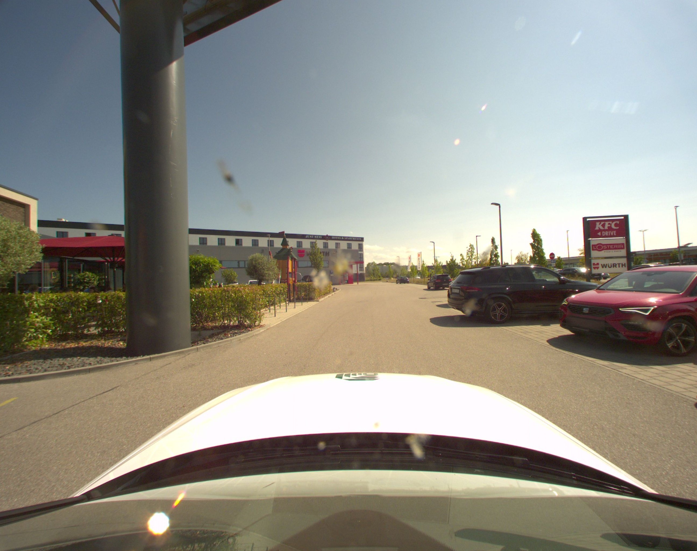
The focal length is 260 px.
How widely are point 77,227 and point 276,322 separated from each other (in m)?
71.6

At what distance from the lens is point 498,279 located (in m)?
8.14

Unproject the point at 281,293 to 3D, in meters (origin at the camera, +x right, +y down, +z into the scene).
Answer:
(-4.13, 1.13, 15.03)

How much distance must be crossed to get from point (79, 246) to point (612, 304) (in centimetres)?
1407

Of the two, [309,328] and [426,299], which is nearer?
[309,328]

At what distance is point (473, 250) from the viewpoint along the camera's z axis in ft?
109

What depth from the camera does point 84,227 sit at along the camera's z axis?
54.4 meters

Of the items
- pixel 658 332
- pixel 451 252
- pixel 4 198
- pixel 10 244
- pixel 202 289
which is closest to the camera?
pixel 658 332

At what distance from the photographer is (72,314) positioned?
6764 mm

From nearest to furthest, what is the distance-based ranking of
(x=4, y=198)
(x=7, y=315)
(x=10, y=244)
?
(x=7, y=315)
(x=10, y=244)
(x=4, y=198)

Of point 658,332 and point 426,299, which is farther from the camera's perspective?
point 426,299

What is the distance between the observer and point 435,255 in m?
35.6

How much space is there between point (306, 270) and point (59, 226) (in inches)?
2049

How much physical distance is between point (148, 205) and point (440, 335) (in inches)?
288

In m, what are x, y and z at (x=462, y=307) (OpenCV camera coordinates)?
(3.45, 1.04, 8.21)

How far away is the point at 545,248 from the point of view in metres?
32.8

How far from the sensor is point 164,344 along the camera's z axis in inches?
228

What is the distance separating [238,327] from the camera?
742 centimetres

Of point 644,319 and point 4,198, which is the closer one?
point 644,319

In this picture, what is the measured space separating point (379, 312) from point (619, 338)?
7.02 m

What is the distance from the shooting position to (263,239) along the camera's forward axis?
7134 centimetres

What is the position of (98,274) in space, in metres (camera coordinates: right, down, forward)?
(-14.79, 0.05, 15.15)

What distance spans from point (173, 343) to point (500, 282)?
29.5ft
